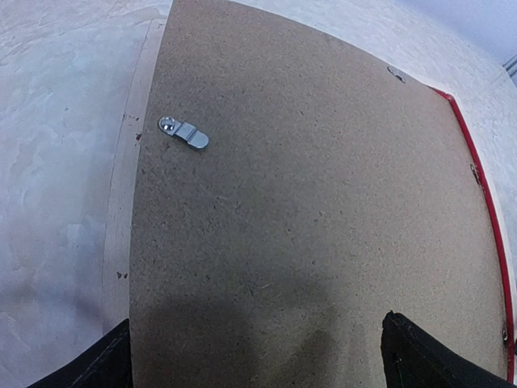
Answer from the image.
* **TCP correction for the brown backing board at pixel 329,210 (inches; use signs: + is right and down):** [+1.4, -0.7]
* **depth of the brown backing board at pixel 329,210 (inches):** 5.6
* **TCP correction for the small metal clip at pixel 196,139 (inches; positive means right and down):** [-1.2, -2.1]
* **the small metal clip at pixel 196,139 observed depth (inches):** 5.1
